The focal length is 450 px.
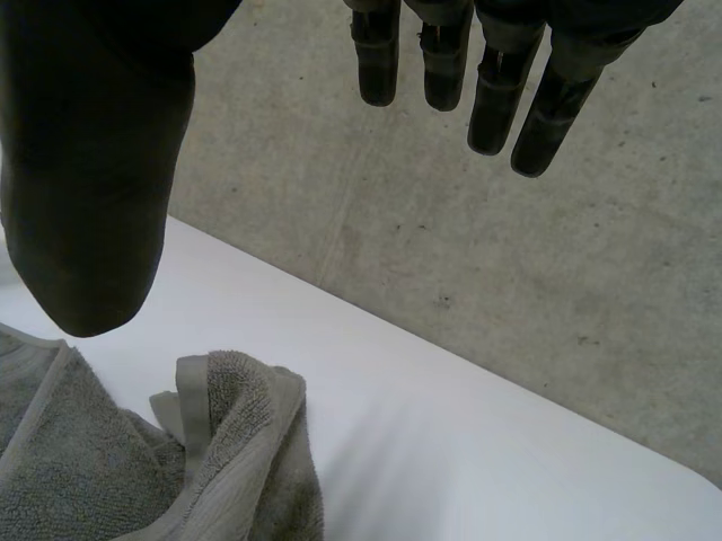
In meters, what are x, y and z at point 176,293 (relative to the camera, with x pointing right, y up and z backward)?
(-0.238, -0.035, -0.585)

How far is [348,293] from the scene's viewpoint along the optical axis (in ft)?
2.497

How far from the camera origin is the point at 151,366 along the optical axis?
0.434 metres

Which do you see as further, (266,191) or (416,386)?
(266,191)

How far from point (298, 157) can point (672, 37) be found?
21.05 inches

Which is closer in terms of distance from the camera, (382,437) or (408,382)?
(382,437)

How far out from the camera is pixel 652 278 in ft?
1.933

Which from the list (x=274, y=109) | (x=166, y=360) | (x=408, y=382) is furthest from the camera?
(x=274, y=109)

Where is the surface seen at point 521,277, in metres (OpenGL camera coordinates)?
(0.242, -0.016, -0.652)

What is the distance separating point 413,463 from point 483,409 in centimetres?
17.4

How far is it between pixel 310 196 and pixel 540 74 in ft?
1.274

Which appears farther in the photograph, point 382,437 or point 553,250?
point 553,250

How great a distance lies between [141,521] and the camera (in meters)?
0.293

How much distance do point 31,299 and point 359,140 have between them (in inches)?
19.01

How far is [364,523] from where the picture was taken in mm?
359

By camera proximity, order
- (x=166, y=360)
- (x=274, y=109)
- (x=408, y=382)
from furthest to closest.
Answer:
(x=274, y=109) > (x=408, y=382) > (x=166, y=360)

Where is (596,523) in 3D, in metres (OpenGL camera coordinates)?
(0.241, -0.259, -0.444)

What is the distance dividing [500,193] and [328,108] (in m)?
0.300

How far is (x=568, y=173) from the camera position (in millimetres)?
603

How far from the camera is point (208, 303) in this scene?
0.587 meters

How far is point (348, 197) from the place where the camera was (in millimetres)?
728

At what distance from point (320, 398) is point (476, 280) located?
320 millimetres

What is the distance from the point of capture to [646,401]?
620 millimetres
